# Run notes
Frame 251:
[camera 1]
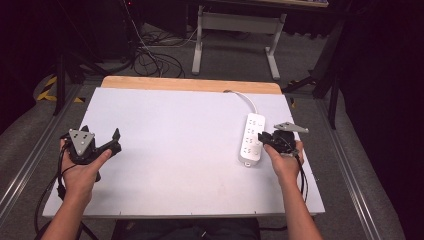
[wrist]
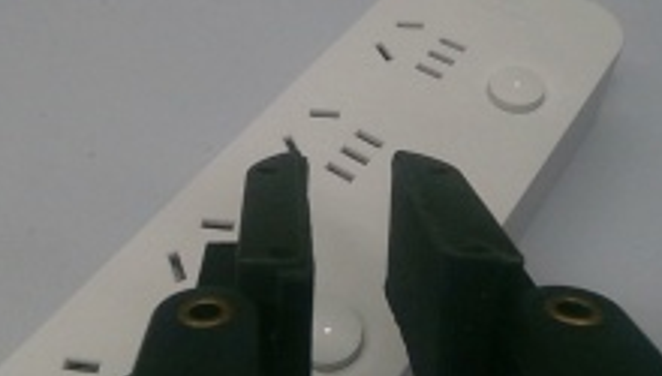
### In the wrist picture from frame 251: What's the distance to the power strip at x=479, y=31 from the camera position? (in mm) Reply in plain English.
Maybe 190mm.

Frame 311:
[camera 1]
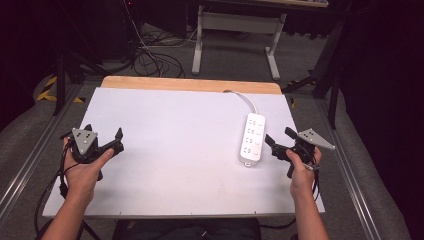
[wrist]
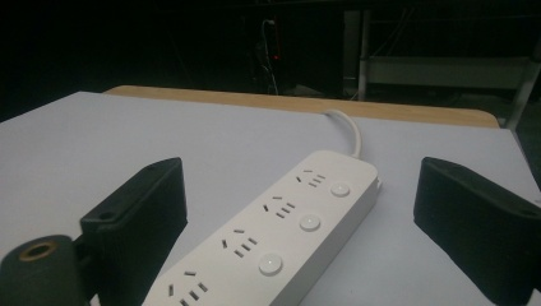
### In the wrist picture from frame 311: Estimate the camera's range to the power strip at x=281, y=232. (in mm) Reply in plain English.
The power strip at x=281, y=232 sits about 193mm away.

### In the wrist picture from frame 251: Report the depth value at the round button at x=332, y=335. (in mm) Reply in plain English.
Maybe 133mm.

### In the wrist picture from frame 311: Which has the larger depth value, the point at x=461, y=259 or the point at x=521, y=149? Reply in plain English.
I'd go with the point at x=521, y=149.

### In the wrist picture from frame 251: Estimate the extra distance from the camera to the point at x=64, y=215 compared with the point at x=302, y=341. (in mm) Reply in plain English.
It's 114mm deeper.

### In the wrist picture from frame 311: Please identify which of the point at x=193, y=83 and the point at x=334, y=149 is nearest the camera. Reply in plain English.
That's the point at x=334, y=149.

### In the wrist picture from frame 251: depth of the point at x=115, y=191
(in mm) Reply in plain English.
I'd say 195mm.

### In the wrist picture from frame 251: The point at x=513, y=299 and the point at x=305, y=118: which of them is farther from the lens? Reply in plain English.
It would be the point at x=305, y=118.

